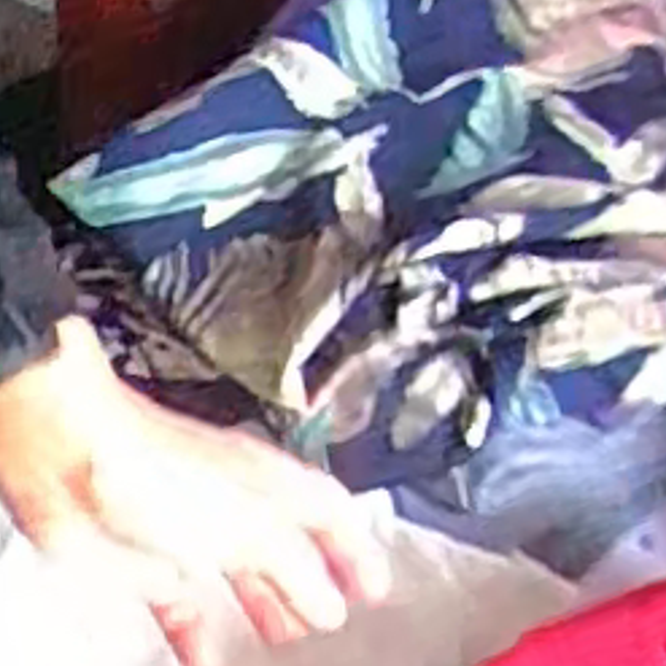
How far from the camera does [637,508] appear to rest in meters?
0.75

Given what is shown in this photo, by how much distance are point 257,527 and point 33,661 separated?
0.18 meters

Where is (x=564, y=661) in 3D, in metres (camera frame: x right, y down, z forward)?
(0.084, 0.119, 0.553)

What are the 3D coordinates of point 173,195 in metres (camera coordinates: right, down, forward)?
(-0.077, -0.067, 0.742)

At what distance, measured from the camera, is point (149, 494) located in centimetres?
48.5

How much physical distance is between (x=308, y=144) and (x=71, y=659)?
28.0cm

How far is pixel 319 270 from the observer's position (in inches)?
27.33

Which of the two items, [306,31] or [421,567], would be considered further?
[306,31]

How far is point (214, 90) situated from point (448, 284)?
6.42 inches

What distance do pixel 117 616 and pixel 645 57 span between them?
40.9cm

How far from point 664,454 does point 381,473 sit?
0.506 ft

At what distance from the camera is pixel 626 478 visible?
74.0cm

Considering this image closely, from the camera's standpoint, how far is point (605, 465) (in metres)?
0.73

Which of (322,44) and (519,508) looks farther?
(322,44)

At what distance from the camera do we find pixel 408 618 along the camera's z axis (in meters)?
0.66

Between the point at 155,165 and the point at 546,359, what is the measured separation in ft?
0.70

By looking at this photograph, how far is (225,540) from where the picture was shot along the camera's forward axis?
49.5 centimetres

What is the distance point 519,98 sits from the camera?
2.557ft

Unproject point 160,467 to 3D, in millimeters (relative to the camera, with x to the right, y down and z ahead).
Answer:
(-55, 43, 486)

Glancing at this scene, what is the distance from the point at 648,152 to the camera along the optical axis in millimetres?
762
